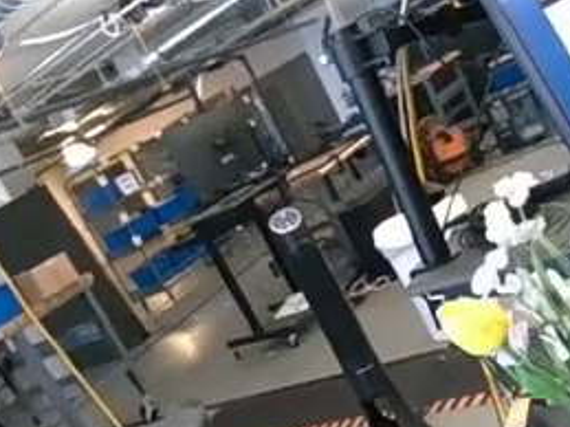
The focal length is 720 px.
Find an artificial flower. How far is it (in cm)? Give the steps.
Location: (472, 320)
Edge pixels: (441, 326), (509, 326)
Span in pixels = 509 - 441 = 68 px
True span: about 4.2 cm
Distance from the camera = focal length * true span / span in pixels = 720 * 4.2 / 68 = 44.5 cm
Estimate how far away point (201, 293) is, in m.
6.209
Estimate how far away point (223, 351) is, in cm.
498.0
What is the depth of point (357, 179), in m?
4.902
